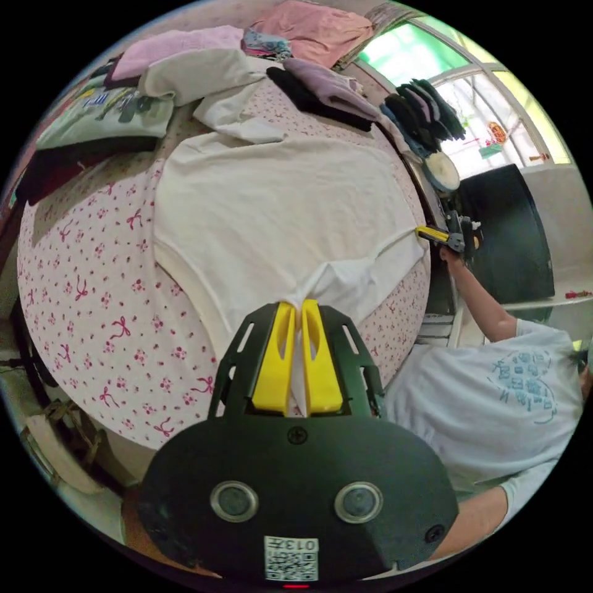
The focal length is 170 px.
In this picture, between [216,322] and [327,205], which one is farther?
[327,205]

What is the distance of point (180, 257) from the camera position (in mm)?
175

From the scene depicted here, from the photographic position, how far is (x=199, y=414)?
169 mm

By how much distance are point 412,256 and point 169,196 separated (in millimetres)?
588

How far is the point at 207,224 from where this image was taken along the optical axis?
0.193 meters

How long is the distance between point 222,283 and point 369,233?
31.4 centimetres

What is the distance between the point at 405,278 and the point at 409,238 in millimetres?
143

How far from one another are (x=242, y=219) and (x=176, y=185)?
4.32 inches

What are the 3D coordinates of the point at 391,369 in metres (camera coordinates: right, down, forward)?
(0.227, 0.169, 0.366)

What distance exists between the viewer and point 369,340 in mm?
323

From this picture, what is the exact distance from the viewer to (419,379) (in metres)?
0.330

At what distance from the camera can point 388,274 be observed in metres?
0.369

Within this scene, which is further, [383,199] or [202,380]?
[383,199]

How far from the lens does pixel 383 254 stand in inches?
14.48

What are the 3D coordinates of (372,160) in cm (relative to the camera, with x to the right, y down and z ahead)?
(23.4, -43.9, 41.6)

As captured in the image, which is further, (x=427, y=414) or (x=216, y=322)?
(x=427, y=414)

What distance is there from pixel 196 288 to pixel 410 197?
0.768m

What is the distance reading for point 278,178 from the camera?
0.814 feet

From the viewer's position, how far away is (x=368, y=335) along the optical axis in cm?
32.2

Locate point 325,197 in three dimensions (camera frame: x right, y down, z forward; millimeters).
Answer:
(52, -192, 293)

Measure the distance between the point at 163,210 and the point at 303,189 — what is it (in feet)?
0.739

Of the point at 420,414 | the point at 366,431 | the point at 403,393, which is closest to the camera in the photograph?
the point at 366,431

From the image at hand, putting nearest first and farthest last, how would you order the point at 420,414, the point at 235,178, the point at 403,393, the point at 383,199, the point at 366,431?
the point at 366,431 → the point at 235,178 → the point at 420,414 → the point at 403,393 → the point at 383,199
